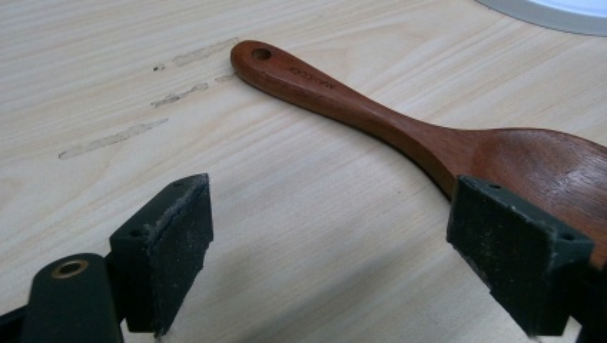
farther from camera: the spoon seen at [430, 135] than the surface at [68, 55]? No
I want to know how far the surface at [451, 99] is from the camera. Use cm. 16.4 cm
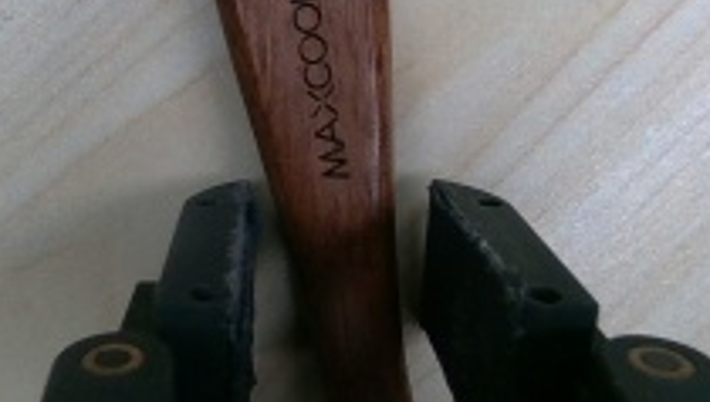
farther from camera: the surface at [133, 234] than the wooden spoon seen at [329, 130]? Yes
I want to know how far the surface at [660, 123] is from the camera. Use cm. 11.2 cm
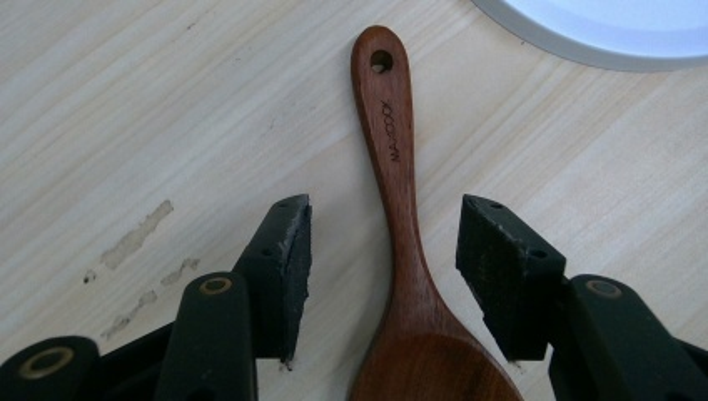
I want to know how far the dark wooden spoon seen at [399, 251] is from the camera. Use cm. 14.5 cm
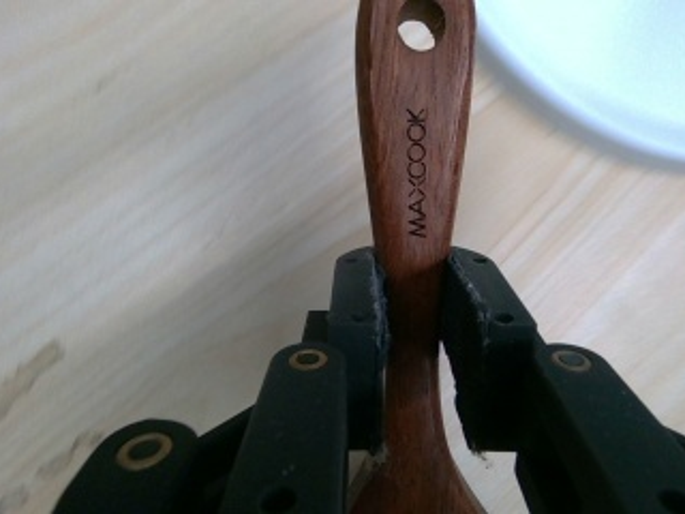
I want to know how far the spoon seen at [414, 202] is from the camera. Use cm. 8.7 cm
